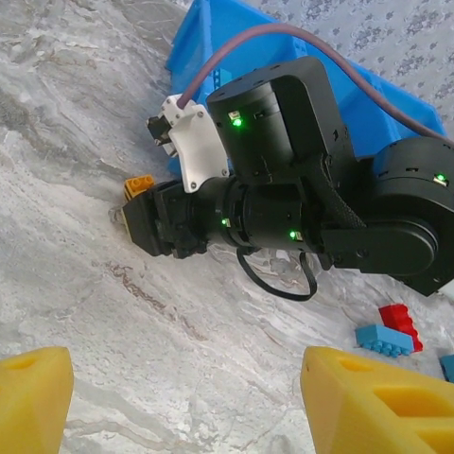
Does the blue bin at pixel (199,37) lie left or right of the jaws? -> Right.
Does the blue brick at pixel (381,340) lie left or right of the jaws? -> Right.
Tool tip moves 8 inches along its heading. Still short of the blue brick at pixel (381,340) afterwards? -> Yep.
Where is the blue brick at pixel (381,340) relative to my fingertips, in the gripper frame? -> Right: 234 millimetres, down: 238 millimetres, forward: 272 millimetres.
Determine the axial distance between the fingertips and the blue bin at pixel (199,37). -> 426 millimetres.
